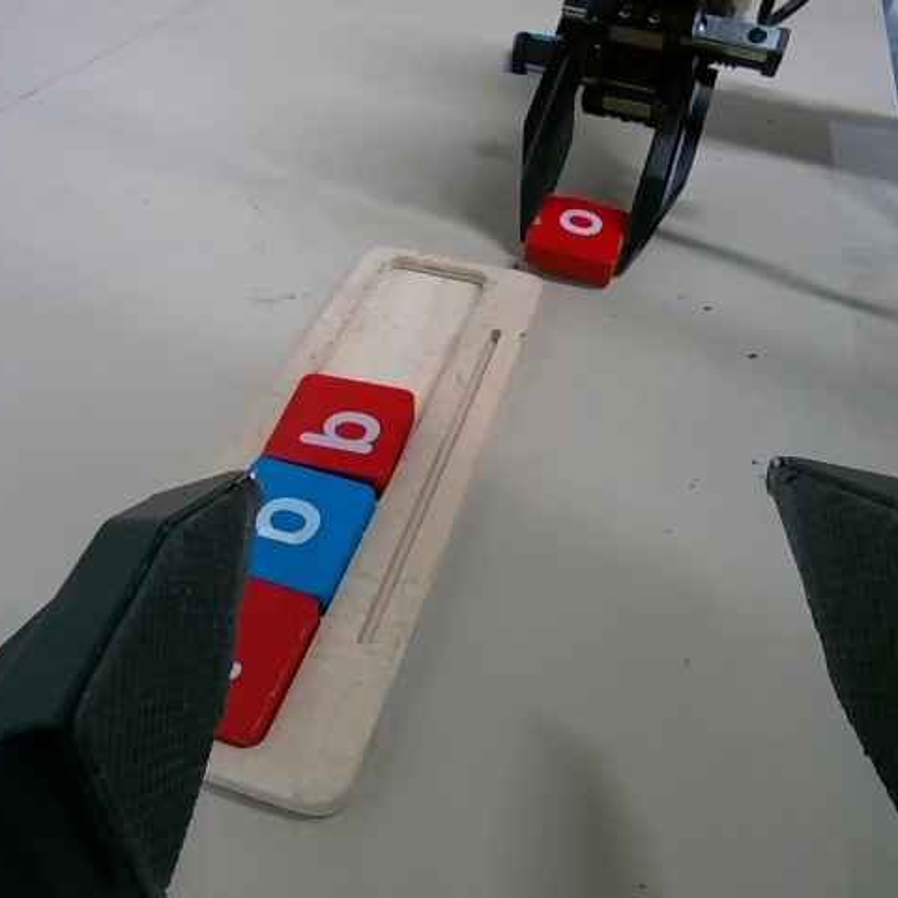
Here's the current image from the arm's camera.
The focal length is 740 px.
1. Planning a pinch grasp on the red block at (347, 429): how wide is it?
3.2 centimetres
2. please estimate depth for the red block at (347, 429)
18.5 centimetres
